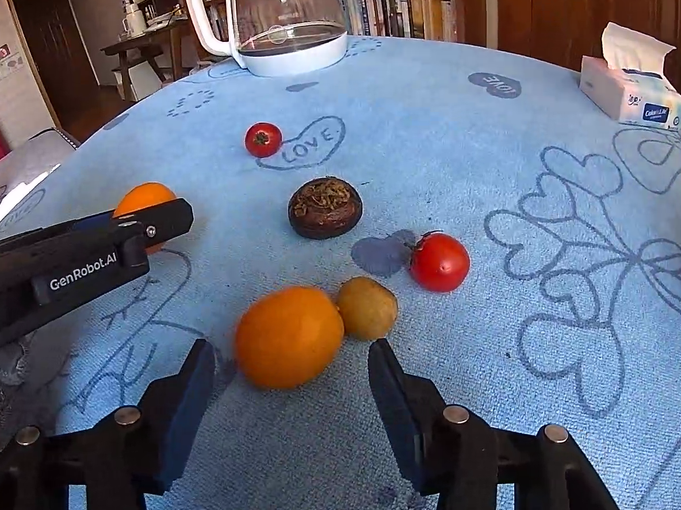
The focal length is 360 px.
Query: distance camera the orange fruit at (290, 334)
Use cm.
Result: Roughly 12.3 cm.
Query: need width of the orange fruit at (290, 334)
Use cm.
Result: Roughly 4.2 cm.
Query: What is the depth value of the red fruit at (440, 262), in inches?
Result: Roughly 5.8 in.
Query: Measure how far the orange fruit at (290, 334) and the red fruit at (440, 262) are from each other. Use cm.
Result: Roughly 7.5 cm.
